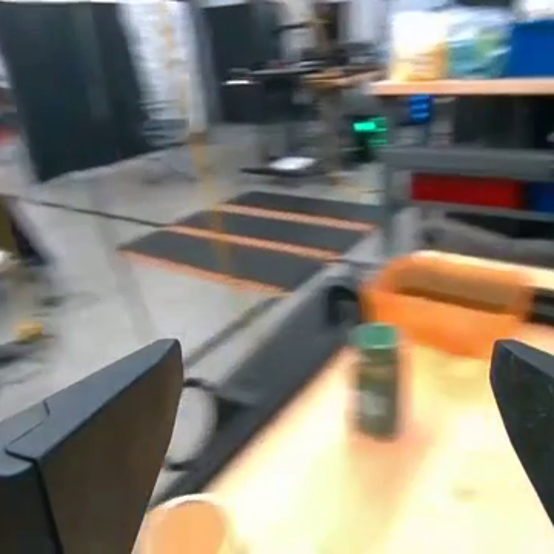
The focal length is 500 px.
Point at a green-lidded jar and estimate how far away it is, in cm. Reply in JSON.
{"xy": [374, 337], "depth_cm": 46.2}
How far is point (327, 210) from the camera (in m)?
3.832
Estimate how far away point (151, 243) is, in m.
3.487
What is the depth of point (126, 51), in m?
5.001
